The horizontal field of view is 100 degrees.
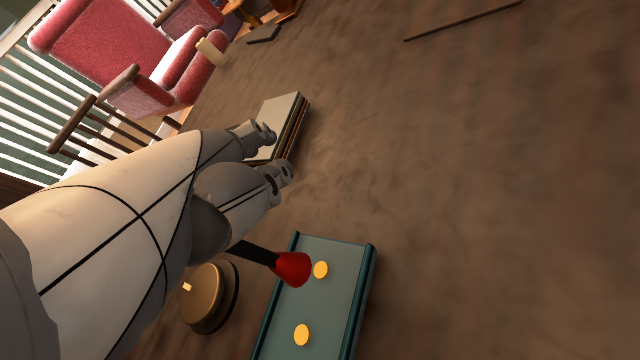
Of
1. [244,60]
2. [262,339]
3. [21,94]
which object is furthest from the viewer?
[21,94]

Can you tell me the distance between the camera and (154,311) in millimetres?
61

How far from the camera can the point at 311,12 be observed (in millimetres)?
744

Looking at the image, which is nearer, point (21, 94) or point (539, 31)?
point (539, 31)

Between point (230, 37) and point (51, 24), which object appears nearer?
point (51, 24)

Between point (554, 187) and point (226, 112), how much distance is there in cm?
73.2

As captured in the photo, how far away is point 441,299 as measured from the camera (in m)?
0.246

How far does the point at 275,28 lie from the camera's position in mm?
807

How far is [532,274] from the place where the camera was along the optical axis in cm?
21.8

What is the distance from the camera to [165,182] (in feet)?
0.240

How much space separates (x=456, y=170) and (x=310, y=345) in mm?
245

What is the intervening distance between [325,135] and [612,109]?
33.2cm

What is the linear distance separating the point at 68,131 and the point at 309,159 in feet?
6.256

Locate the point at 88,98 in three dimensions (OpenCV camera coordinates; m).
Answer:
(-1.451, -0.511, 1.681)

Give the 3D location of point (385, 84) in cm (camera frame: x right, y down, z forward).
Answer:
(10.5, -15.3, 42.8)

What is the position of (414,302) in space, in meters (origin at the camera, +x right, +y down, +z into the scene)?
(0.091, 0.118, 0.258)

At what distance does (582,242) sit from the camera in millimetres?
210

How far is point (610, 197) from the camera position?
21.2 cm

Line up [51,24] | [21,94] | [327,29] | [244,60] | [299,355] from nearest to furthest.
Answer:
[299,355] → [327,29] → [244,60] → [51,24] → [21,94]

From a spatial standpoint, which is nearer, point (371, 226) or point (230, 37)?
point (371, 226)

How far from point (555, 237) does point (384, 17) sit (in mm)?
476

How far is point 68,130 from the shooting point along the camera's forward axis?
5.279 ft

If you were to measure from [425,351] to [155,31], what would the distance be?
12.081ft
